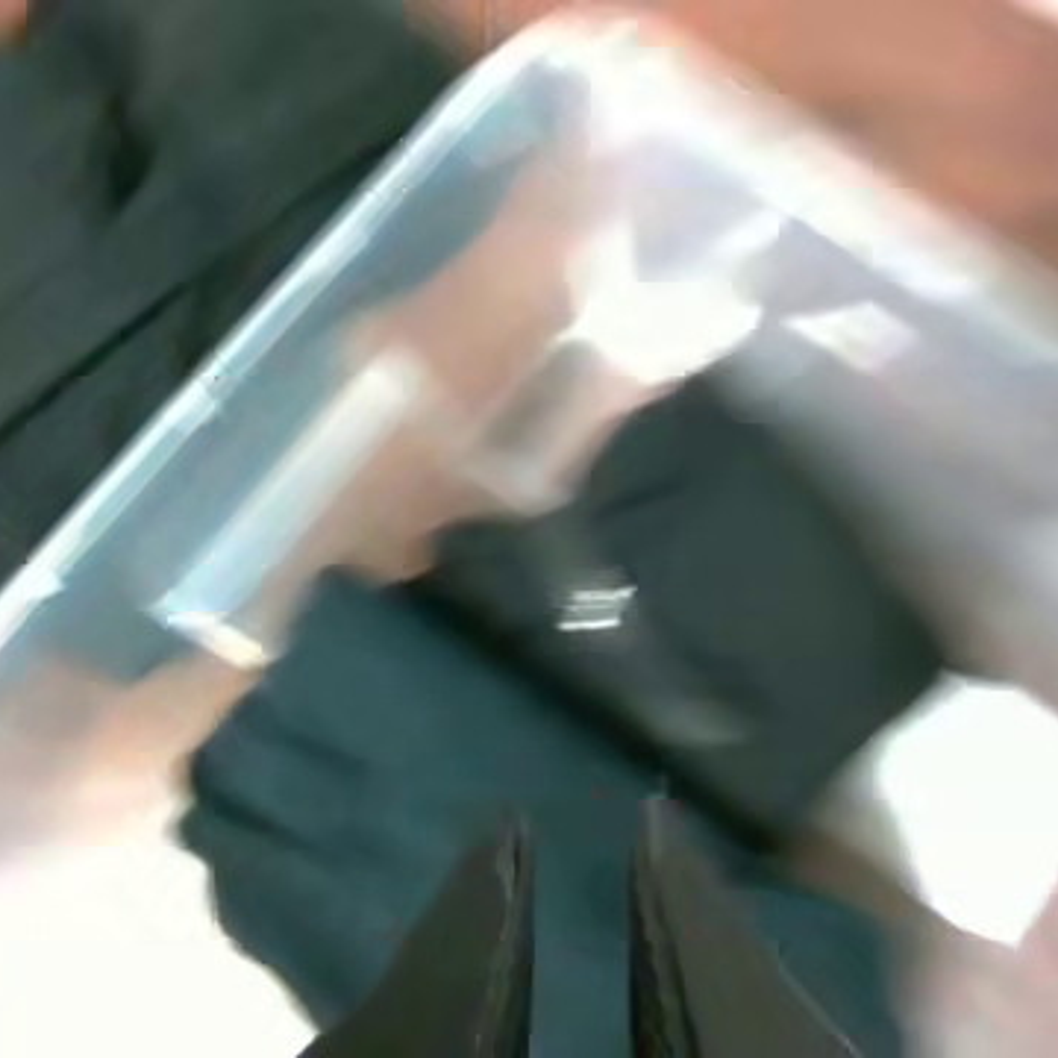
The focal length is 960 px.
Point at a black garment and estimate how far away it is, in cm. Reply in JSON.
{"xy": [756, 630], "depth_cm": 26.6}
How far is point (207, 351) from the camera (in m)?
0.32
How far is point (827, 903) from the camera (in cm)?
24.9
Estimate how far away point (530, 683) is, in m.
0.27
